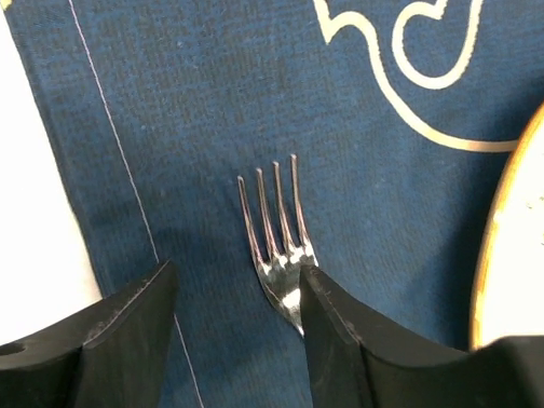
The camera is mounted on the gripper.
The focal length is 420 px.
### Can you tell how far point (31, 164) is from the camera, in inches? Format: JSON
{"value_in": 5.4}

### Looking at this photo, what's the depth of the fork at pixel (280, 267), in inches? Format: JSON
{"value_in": 6.4}

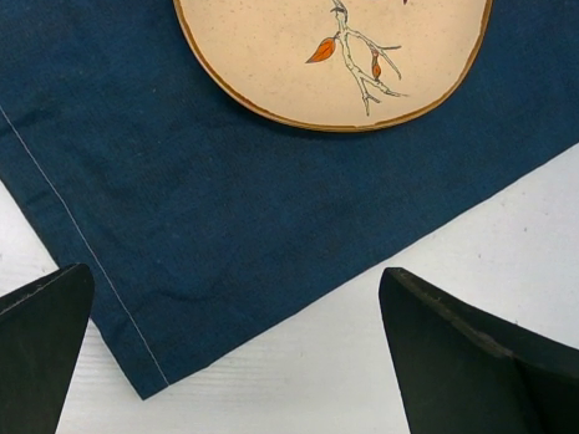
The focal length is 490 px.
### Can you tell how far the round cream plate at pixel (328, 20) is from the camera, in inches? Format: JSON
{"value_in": 11.7}

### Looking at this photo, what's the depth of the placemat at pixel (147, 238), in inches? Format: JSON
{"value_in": 11.0}

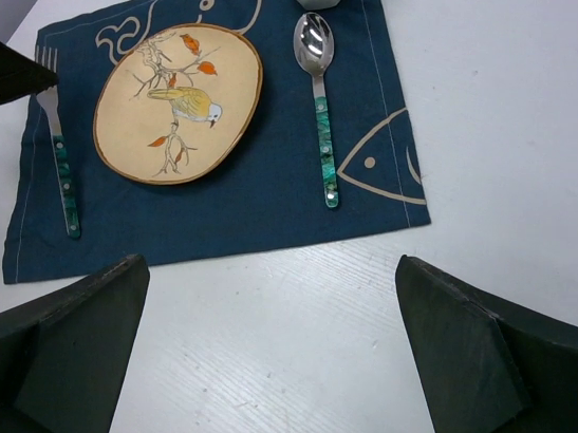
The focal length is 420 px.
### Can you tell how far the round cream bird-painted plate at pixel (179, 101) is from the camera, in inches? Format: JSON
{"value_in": 17.8}

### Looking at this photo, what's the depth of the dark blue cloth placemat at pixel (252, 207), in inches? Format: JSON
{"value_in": 15.8}

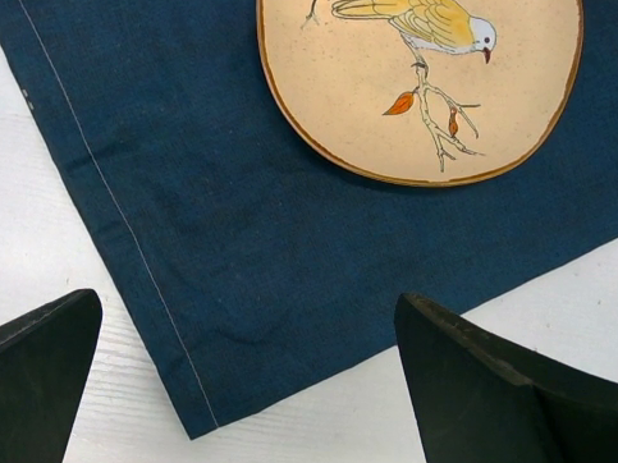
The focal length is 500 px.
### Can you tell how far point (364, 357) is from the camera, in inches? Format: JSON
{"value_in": 12.1}

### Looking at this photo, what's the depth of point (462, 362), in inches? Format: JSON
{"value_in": 4.0}

